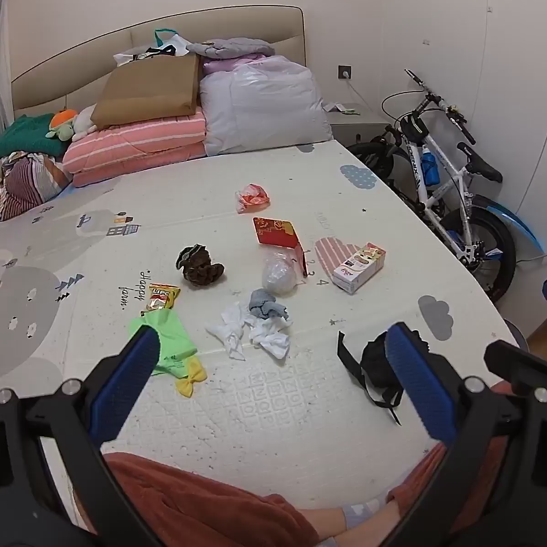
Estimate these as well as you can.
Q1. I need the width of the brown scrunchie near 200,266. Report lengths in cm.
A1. 9.4 cm.

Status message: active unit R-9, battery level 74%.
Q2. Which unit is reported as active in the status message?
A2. The active unit is R-9.

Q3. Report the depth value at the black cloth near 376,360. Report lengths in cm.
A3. 37.8 cm.

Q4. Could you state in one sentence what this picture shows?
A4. The picture shows a bedroom in which assorted small items are spread over a bed, viewed from behind a pair of gripper jaws with blue pads.

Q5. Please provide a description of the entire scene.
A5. A pale, patterned mat covers a bed, and various small items, including a carton, a snack packet, pieces of cloth and a black strapped item, are scattered across it. Folded bedding and a large white bag are piled near the headboard, and a bicycle stands against the wall on the right. Two dark gripper jaws with blue pads extend into the foreground, where a person's legs are also partly visible.

